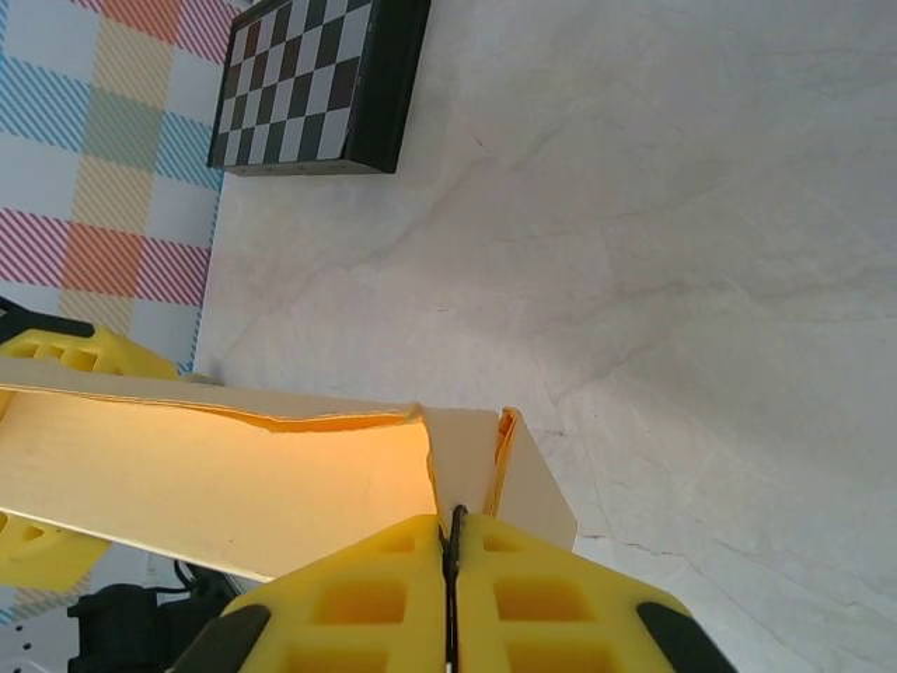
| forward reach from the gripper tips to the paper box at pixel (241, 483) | 1 in |
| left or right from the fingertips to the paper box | left |
